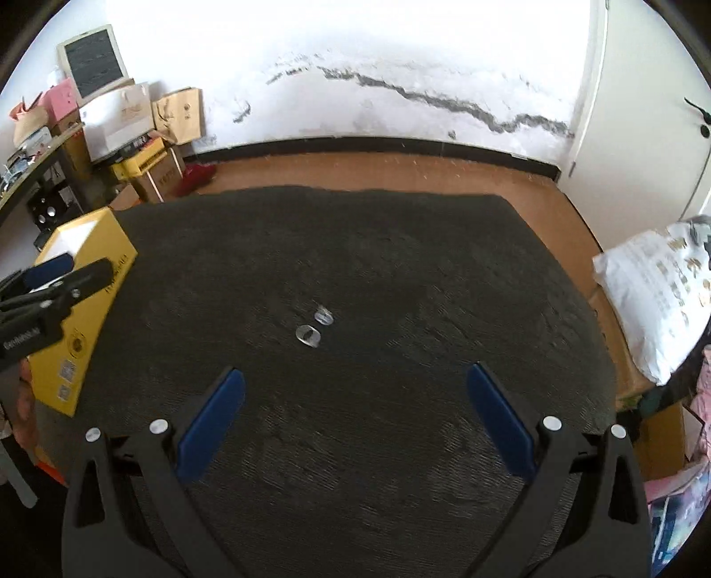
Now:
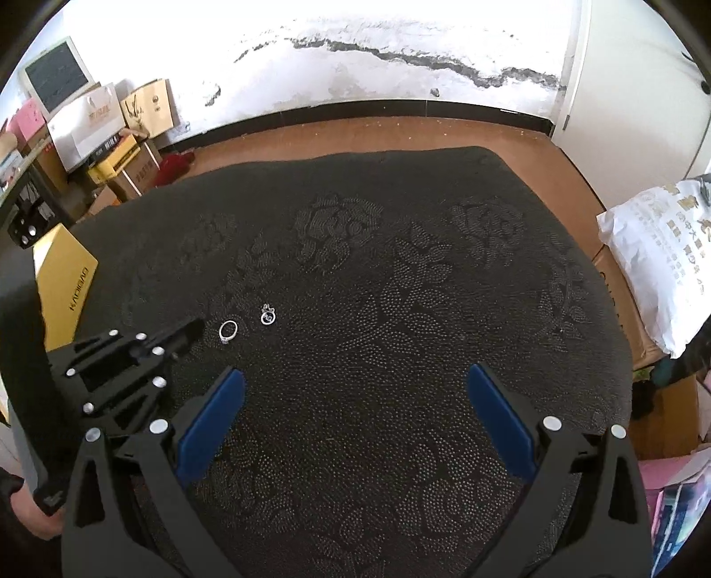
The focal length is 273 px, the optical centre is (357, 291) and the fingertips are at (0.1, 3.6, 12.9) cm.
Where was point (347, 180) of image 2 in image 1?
[384, 214]
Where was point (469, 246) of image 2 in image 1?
[484, 276]
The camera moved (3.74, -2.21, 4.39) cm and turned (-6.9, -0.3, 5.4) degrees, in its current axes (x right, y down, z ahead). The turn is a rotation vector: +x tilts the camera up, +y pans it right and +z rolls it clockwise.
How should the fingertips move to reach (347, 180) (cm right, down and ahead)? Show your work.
Same point in image 1: (384, 214)
Lens distortion: small
Without the rotation = (384, 214) rotated by (6.9, 0.3, -5.4) degrees = (377, 175)
Shift in x = 377 - 347 = 30 px
Pixels from centre = 377 - 357 = 20 px
Depth = (focal length * move right - pixels from centre * move ahead) / shift = (273 * 3.74 - 20 * 4.39) / 30 = (1021.02 - 87.8) / 30 = 933.22 / 30 = 31.1 cm
Right of the camera ~ -1.2 cm
Down from the camera ~ -13.5 cm
From the fingertips = (right, down, depth) - fingertips = (-1.2, -13.5, 31.1) - (0.1, 3.6, 12.9) = (-1.3, -17.1, 18.2) cm
Would closing now pinch that exact spot? no
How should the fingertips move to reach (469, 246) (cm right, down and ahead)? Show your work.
Same point in image 1: (484, 276)
Lens distortion: too large to triangulate
Depth by eye ~ 24.7 cm
Right of the camera ~ 10.9 cm
Down from the camera ~ -4.4 cm
From the fingertips = (right, down, depth) - fingertips = (10.9, -4.4, 24.7) - (0.1, 3.6, 12.9) = (10.8, -8.0, 11.8) cm
Would closing now pinch that exact spot? no
